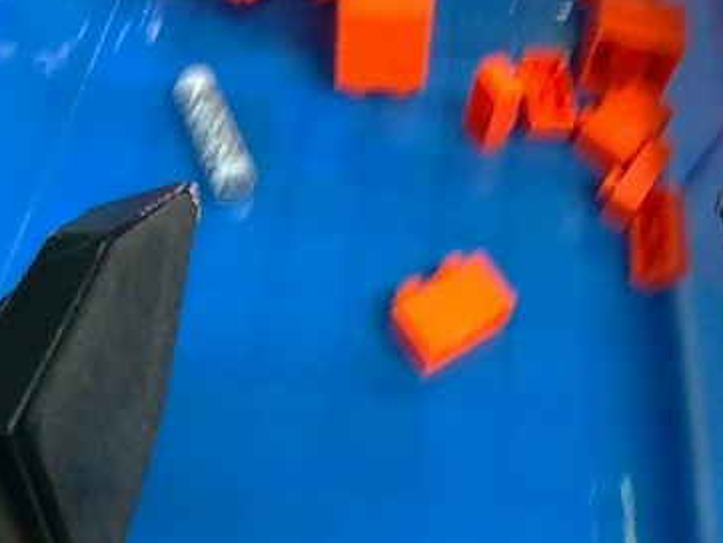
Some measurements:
Q: The battery at column 212, row 132 width? Reply in plain English.
A: About 1.5 cm.
